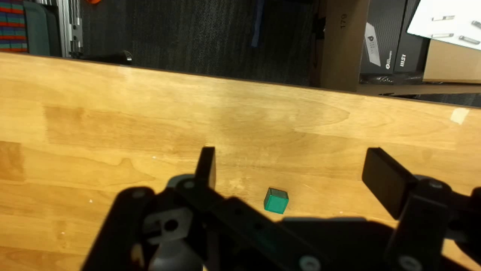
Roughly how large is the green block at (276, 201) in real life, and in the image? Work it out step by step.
Physical size ≈ 3.9 cm
Endpoints: (265, 198), (287, 204)
Size in the image = sqrt((287 - 265)^2 + (204 - 198)^2) = 23 px
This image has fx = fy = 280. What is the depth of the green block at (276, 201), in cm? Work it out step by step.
Distance from the camera = focal length * physical size / size in the image = 280 * 3.9 / 23 = 47.5 cm
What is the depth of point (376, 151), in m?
0.151
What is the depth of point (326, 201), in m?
0.503
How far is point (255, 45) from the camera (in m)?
1.140
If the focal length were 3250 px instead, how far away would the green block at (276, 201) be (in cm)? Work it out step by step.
Distance from the camera = focal length * physical size / size in the image = 3250 * 3.9 / 23 = 551.1 cm
